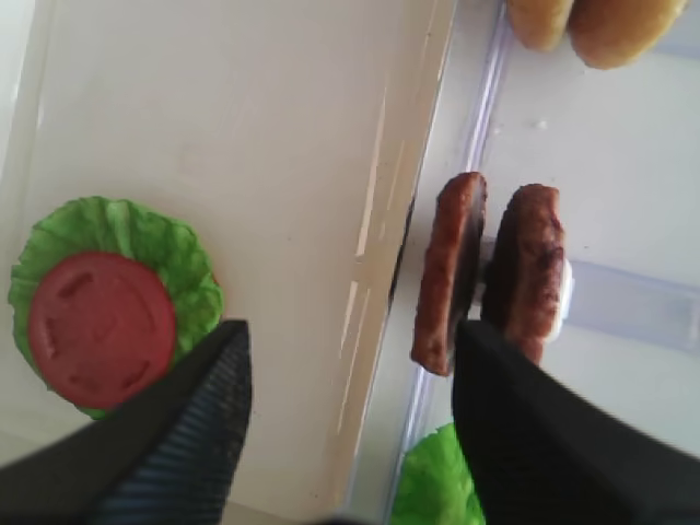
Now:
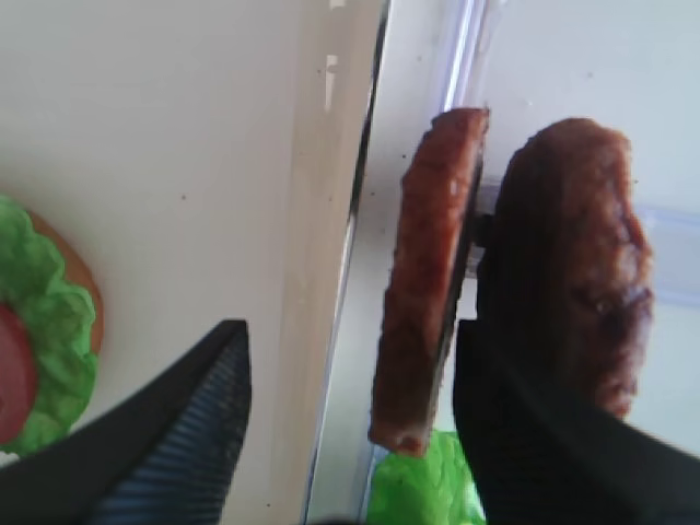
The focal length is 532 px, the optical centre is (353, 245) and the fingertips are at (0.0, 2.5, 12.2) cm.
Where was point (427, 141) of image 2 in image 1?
[446, 187]
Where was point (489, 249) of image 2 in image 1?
[489, 286]
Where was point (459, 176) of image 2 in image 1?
[463, 200]
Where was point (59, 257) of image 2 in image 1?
[210, 266]
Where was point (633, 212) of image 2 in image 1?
[556, 216]
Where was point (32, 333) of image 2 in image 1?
[178, 318]
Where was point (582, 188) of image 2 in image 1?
[530, 204]
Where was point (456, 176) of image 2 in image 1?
[461, 200]
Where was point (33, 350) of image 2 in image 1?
[176, 330]
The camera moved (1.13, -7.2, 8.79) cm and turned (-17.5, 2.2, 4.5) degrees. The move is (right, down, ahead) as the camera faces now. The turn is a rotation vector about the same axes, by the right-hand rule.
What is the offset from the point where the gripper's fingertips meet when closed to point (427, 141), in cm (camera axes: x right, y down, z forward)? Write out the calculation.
Same point in image 1: (446, 187)
Lens distortion: small
With the camera's turn undone = (446, 187) rotated by (17.5, -2.2, -4.5) degrees = (420, 5)
Shift in y = 5 - 141 = -136 px
Pixels from centre = 5 - 245 = -240 px
Depth = (focal length * move down - pixels from centre * move ahead) / shift = (532 * (-7.2) - (-240) * 8.79) / (-136) = (-3830.4 - (-2109.6)) / (-136) = -1720.8 / (-136) = 12.7 cm
Right of the camera = (x - centre x) * depth / focal length = (427 - 353) * 12.7 / 532 = 1.8 cm
Down from the camera = (y - centre y) * depth / focal length = (141 - 245) * 12.7 / 532 = -2.5 cm
From the fingertips = (right, down, depth) - fingertips = (1.8, -2.5, 12.7) - (0.0, 2.5, 12.2) = (1.8, -5.0, 0.5) cm
Between the fingers? no
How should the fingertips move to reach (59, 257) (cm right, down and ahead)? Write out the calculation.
Same point in image 1: (210, 266)
Lens distortion: small
With the camera's turn undone = (210, 266) rotated by (17.5, -2.2, -4.5) degrees = (178, 112)
Shift in y = 112 - 257 = -145 px
Pixels from centre = 112 - 245 = -133 px
Depth = (focal length * move down - pixels from centre * move ahead) / shift = (532 * (-7.2) - (-133) * 8.79) / (-145) = (-3830.4 - (-1169.07)) / (-145) = -2661.33 / (-145) = 18.4 cm
Right of the camera = (x - centre x) * depth / focal length = (59 - 353) * 18.4 / 532 = -10.2 cm
Down from the camera = (y - centre y) * depth / focal length = (257 - 245) * 18.4 / 532 = 0.4 cm
From the fingertips = (right, down, depth) - fingertips = (-10.2, 0.4, 18.4) - (0.0, 2.5, 12.2) = (-10.2, -2.1, 6.2) cm
Between the fingers? no
